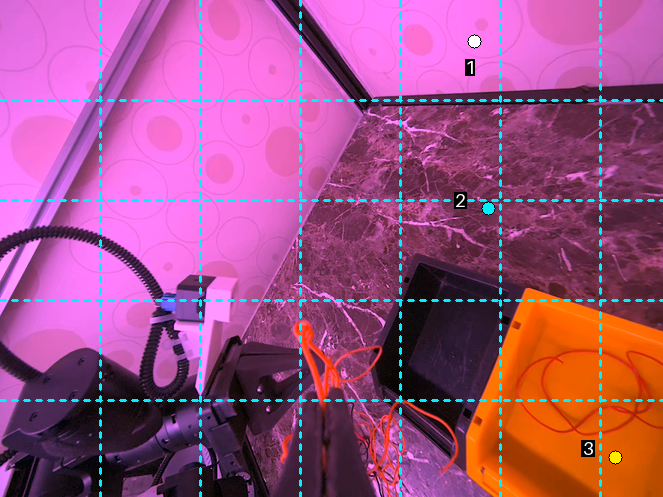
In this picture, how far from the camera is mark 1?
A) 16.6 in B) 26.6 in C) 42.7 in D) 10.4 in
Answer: A
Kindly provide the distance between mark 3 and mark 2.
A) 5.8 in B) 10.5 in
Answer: B
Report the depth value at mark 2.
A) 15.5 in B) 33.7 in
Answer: A
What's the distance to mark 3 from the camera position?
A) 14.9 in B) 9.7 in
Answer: B
